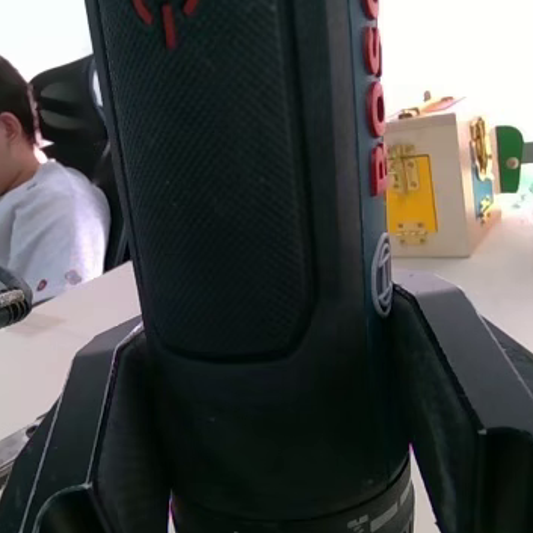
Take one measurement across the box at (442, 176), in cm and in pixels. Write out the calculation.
Actual size ≈ 12.7 cm
Edge pixels: (441, 112), (444, 256)
Apparent size = √((444 − 441)² + (256 − 112)²) = 144 px
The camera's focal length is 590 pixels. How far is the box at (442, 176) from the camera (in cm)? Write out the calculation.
Depth = focal length × actual size ÷ apparent size = 590 × 12.7 ÷ 144 = 52.0 cm
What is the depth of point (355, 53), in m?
0.07
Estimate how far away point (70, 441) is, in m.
0.07
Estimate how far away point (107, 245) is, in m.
1.06
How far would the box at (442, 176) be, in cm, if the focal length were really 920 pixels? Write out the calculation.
Depth = focal length × actual size ÷ apparent size = 920 × 12.7 ÷ 144 = 81.1 cm
